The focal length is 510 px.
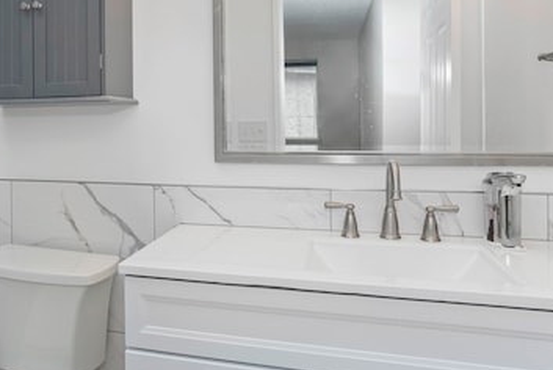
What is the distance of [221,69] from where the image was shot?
5.14ft

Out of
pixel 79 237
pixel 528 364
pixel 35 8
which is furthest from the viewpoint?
pixel 79 237

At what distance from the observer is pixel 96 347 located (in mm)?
1590

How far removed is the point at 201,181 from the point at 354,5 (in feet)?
2.32

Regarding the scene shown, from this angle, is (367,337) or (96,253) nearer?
(367,337)

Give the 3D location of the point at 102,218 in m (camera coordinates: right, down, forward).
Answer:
(-0.59, 0.12, 1.69)

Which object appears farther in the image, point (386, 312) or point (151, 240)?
point (151, 240)

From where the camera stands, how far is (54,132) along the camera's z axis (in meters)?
1.68

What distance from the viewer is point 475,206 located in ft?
5.04

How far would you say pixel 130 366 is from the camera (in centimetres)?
121

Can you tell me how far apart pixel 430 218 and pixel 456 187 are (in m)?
0.13

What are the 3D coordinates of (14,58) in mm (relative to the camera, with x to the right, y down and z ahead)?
(-827, -397, 1477)

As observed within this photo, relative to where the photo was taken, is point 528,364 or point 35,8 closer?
point 528,364

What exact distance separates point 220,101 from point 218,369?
0.78 metres

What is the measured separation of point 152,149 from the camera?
64.5 inches

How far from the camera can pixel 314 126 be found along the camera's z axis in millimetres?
1570

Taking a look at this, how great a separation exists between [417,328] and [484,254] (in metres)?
0.39

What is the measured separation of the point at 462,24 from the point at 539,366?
2.89 ft

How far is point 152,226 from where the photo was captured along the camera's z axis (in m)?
1.67

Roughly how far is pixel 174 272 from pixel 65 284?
487mm

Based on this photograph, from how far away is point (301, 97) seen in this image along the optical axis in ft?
5.14

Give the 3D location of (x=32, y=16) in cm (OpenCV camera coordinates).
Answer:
(-76, -53, 145)

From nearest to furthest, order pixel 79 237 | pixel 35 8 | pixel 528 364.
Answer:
1. pixel 528 364
2. pixel 35 8
3. pixel 79 237
